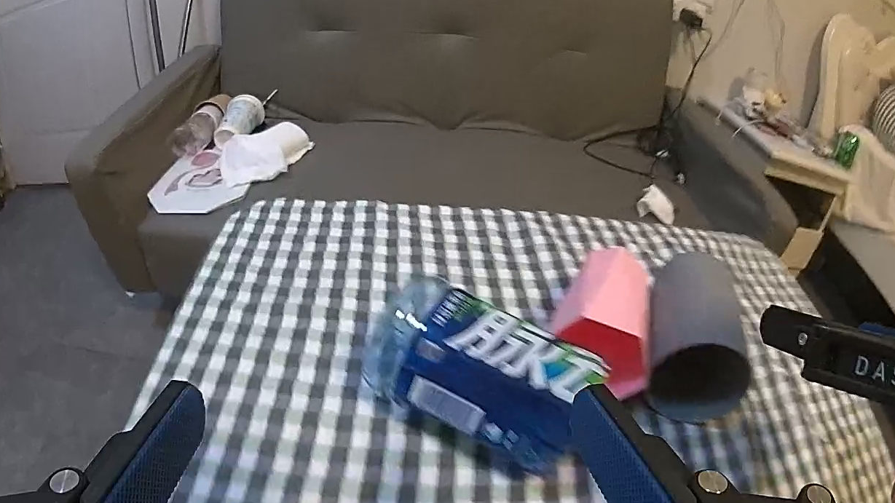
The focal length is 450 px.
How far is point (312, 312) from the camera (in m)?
0.30
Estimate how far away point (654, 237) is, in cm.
37.9
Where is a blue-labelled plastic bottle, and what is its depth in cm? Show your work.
Pixel: (446, 353)
Edges: (450, 425), (507, 313)
Apparent size = sqrt((507 - 450)**2 + (425 - 313)**2) = 126 px
Real size ~ 6.0 cm
Distance from the camera = focal length * real size / apparent size = 450 * 6.0 / 126 = 21.4 cm
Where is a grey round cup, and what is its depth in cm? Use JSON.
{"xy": [700, 370], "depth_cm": 23.5}
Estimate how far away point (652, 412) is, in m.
0.24
